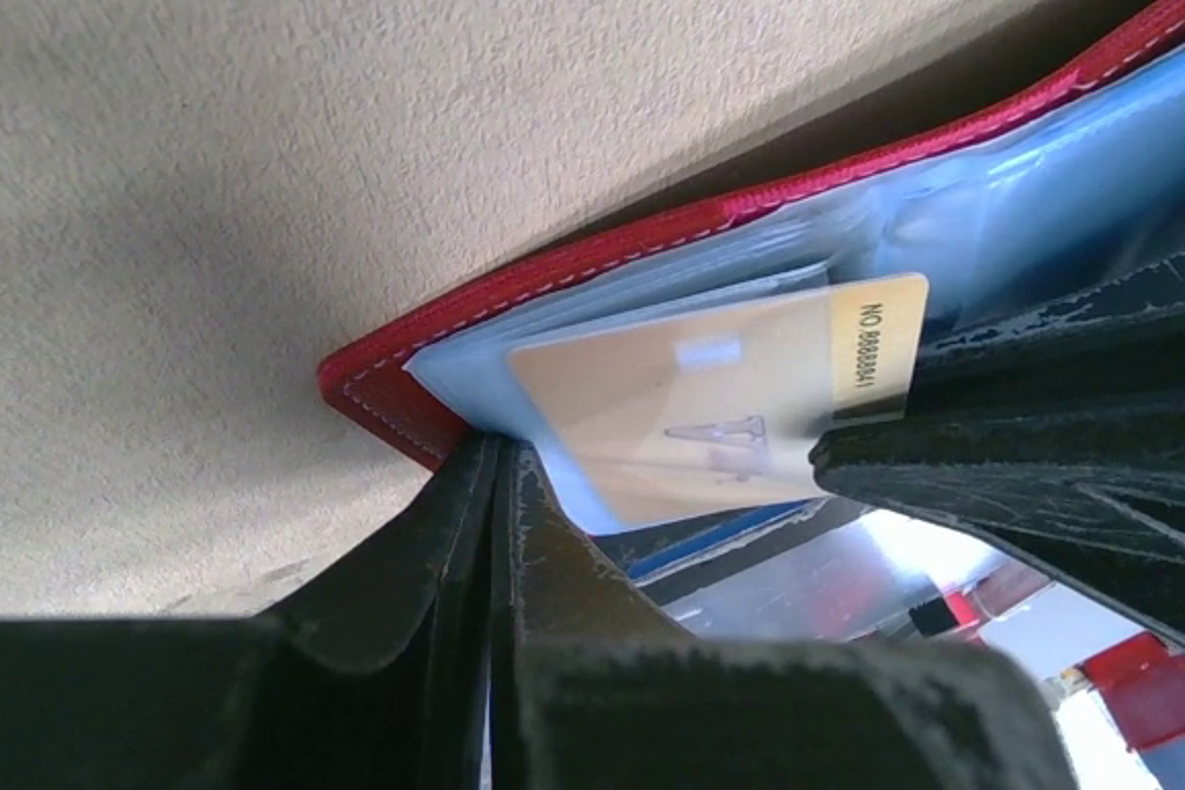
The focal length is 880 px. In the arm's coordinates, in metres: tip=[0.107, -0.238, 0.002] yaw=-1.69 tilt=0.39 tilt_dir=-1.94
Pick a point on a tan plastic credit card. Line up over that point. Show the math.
Tan plastic credit card: at (668, 412)
Spot straight below the gripper: (488, 429)
Error right in the image: about 0.026 m
Error up in the image: about 0.011 m
Image right, in the arm's axes = (cos(yaw), sin(yaw)) = (cos(-1.69), sin(-1.69)) = (-0.119, -0.993)
Image up, in the arm's axes = (-sin(yaw), cos(yaw)) = (0.993, -0.119)
Move = error right * image right + error up * image up = 0.026 * (-0.119, -0.993) + 0.011 * (0.993, -0.119) = (0.008, -0.027) m
New position = tip + move = (0.107, -0.238) + (0.008, -0.027) = (0.115, -0.265) m
Length of the move = sqrt(0.008^2 + (-0.027)^2) = 0.028 m
Lined up already (within 0.02 m)? 0.028 >= 0.02, so no
